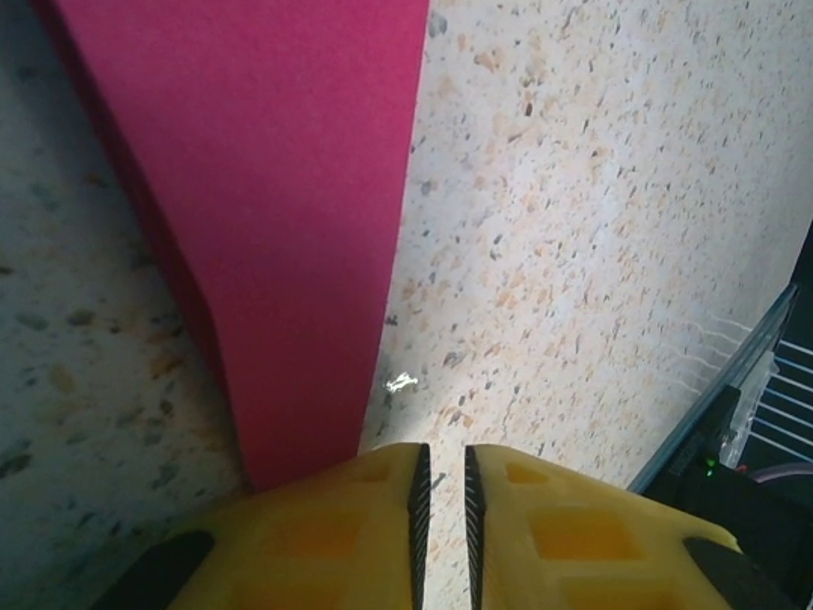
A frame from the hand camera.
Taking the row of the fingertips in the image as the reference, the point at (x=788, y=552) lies below it.
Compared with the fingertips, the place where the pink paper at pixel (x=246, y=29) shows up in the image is higher.
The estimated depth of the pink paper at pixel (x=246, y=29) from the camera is 52 millimeters.
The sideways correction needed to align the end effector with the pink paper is 18 millimeters left.
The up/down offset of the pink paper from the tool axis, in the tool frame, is 67 millimeters up.
